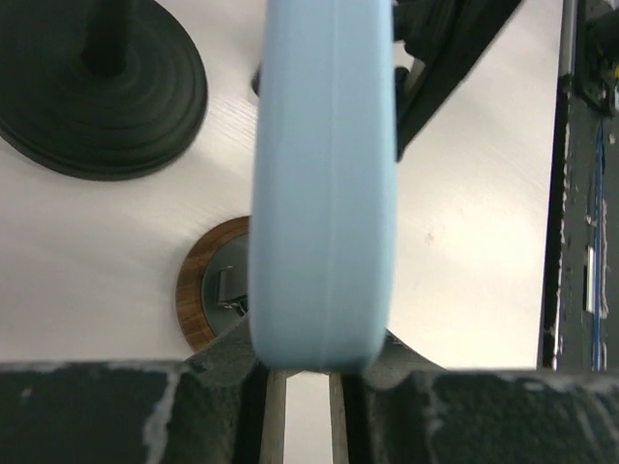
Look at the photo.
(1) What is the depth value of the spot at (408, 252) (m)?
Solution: The estimated depth of the spot at (408, 252) from the camera is 0.307m.
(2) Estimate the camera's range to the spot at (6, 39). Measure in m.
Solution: The spot at (6, 39) sits 0.193m from the camera.
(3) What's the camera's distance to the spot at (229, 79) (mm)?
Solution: From where the picture was taken, the spot at (229, 79) is about 263mm away.
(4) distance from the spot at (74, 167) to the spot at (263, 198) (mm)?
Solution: The distance separating the spot at (74, 167) and the spot at (263, 198) is roughly 179mm.
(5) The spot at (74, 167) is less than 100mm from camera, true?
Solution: nope
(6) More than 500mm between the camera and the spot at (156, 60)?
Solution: nope
